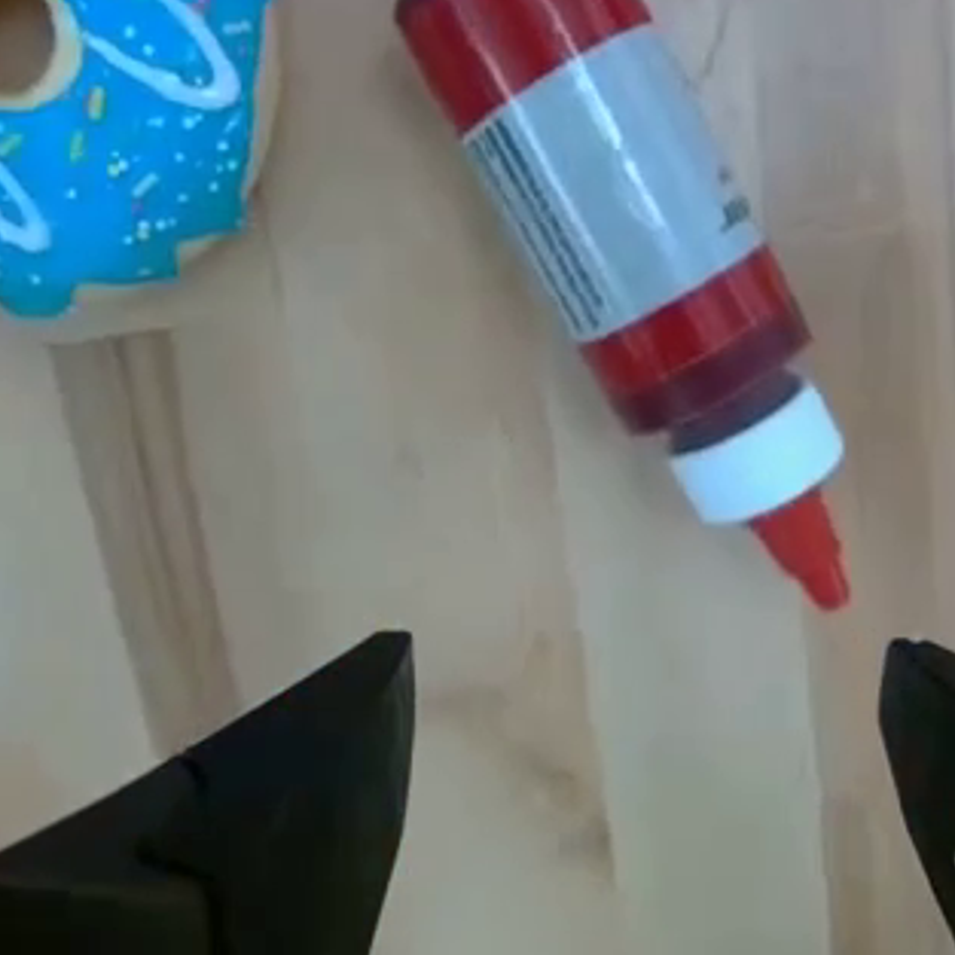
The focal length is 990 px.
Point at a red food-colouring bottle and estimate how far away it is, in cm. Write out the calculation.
Pixel: (553, 77)
Edge pixels: (565, 319), (751, 220)
Size in the image = √((751 − 565)² + (319 − 220)²) = 211 px
Actual size ≈ 3.2 cm
Distance = focal length × actual size / size in the image = 990 × 3.2 / 211 = 15.0 cm
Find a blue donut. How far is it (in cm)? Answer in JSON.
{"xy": [32, 199], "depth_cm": 14.5}
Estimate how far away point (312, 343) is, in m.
0.18
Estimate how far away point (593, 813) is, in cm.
20.3
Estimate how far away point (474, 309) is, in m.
0.18
